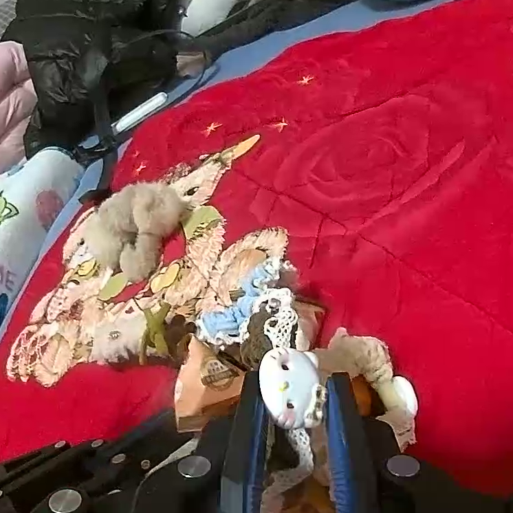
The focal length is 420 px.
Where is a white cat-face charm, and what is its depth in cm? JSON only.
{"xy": [292, 388], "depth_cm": 11.0}
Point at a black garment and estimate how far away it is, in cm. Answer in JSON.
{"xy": [86, 22], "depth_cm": 77.0}
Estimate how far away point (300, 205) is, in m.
0.320
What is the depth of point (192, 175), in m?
0.448
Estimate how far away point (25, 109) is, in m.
0.879
